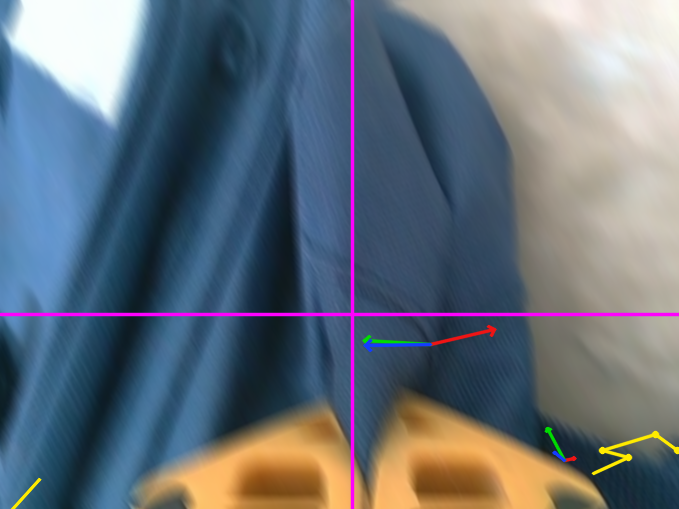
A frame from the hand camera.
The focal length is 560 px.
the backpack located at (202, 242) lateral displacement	left by 3.8 cm
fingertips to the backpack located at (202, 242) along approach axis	3.6 cm
